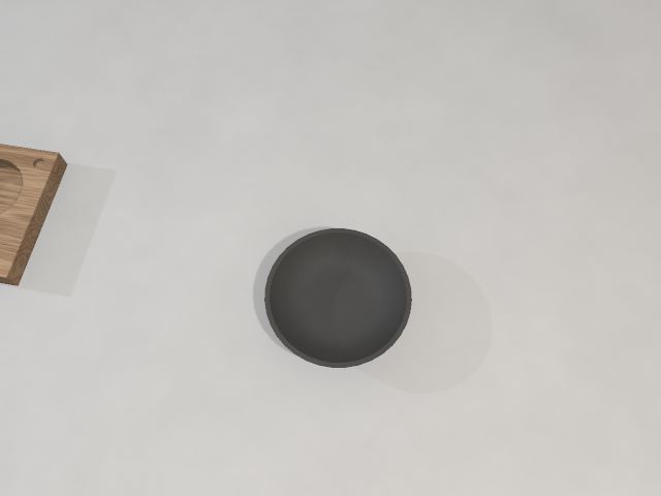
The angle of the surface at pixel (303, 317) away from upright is 83°.
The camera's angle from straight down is 24°.
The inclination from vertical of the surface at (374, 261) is 47°.
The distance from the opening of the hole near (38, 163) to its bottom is 3mm.
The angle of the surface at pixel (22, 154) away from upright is 90°.
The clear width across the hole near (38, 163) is 7mm.
